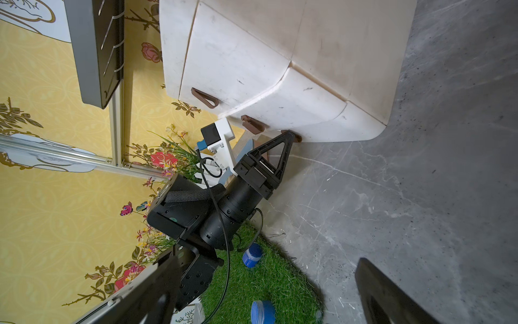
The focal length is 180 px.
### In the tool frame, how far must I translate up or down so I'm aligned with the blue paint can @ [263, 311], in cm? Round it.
Go 24 centimetres down.

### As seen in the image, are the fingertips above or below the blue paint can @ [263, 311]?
The fingertips appear above the blue paint can @ [263, 311] in the image.

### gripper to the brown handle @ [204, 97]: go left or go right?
It's left for the brown handle @ [204, 97].

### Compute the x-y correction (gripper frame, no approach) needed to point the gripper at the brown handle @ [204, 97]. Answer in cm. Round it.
It's 8 centimetres left and 5 centimetres up in the gripper's frame.

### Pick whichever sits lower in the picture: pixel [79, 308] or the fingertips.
In the picture, pixel [79, 308] appears lower than the fingertips.

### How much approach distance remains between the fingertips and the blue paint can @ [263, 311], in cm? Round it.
10 centimetres in the pointing direction.

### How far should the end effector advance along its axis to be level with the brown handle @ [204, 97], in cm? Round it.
Approximately 19 centimetres.

